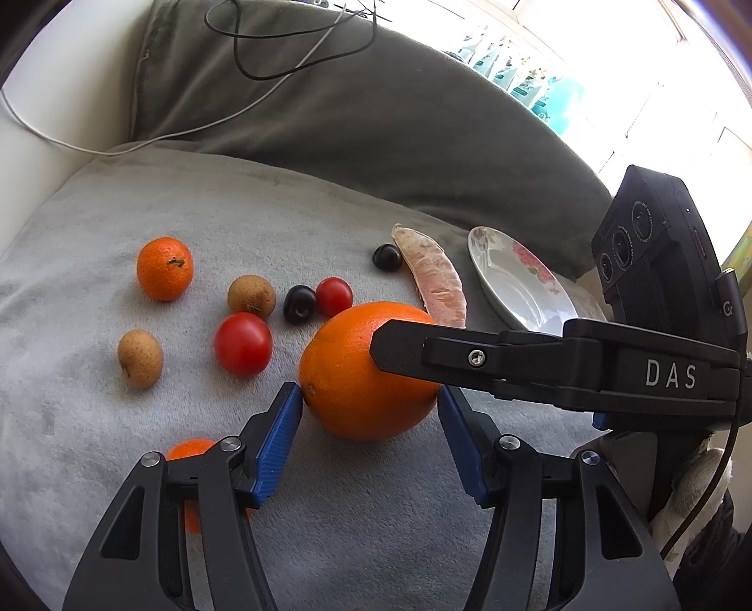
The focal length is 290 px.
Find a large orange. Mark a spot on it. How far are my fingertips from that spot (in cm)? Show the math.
Where the fingertips would meet: pixel (370, 387), depth: about 13.1 cm
Large orange: pixel (358, 402), depth: about 10.5 cm
Ahead = object depth - fingertip depth = 10.5 - 13.1 = -2.6 cm
Right of the fingertips: about -0.4 cm
Down from the fingertips: about -0.1 cm
Straight-line distance = sqrt(ahead^2 + right^2 + down^2) = sqrt((-2.6)^2 + (-0.4)^2 + (-0.1)^2) = 2.6 cm
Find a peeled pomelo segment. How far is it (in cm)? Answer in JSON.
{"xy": [440, 285], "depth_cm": 22.6}
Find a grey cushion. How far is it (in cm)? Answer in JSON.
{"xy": [395, 121], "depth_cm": 27.4}
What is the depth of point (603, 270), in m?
0.131
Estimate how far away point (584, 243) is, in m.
0.421
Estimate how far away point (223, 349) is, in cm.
12.5
